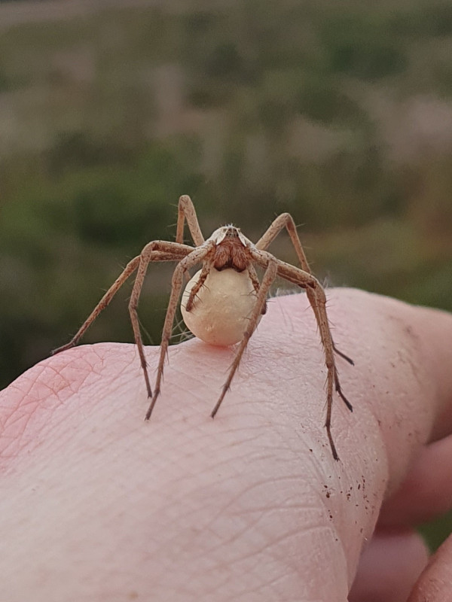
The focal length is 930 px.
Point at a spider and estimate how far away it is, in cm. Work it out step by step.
Location: (215, 265)
Endpoints: (125, 269), (326, 317)
Size in pixels = sqrt((326 - 125)**2 + (317 - 269)**2) = 207 px
Actual size ~ 2.2 cm
Depth = focal length * actual size / size in pixels = 930 * 2.2 / 207 = 9.9 cm
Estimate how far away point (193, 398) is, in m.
0.086
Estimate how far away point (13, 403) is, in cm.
8.8
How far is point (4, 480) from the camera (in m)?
0.080
